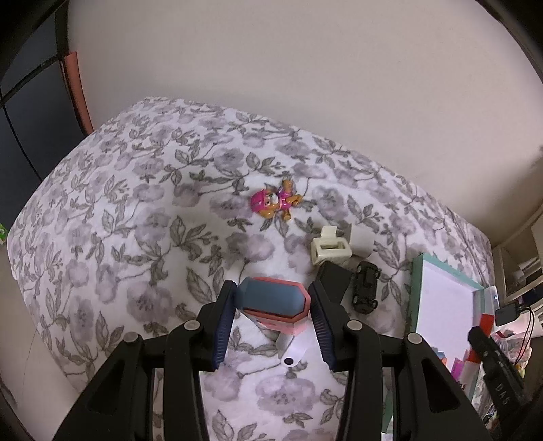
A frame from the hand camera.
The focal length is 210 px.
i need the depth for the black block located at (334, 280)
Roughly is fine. 0.25 meters
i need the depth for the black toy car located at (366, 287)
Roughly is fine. 0.25 meters
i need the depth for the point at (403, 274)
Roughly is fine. 0.29 meters
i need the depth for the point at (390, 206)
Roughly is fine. 0.37 meters
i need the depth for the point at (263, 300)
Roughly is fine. 0.10 meters
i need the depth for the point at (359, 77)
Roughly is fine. 0.32 meters
